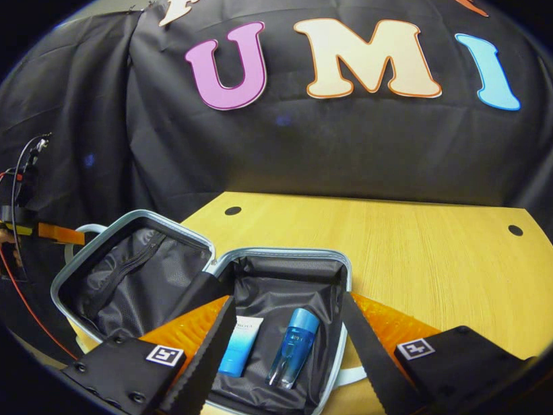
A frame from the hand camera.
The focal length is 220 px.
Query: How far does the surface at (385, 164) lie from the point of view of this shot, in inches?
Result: 21.3
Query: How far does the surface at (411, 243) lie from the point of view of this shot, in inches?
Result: 16.5
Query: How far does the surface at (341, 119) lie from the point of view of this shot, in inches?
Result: 20.4
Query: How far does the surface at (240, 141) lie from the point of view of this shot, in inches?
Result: 26.0
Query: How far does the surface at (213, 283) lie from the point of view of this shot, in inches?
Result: 13.0
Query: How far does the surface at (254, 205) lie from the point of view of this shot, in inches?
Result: 27.6
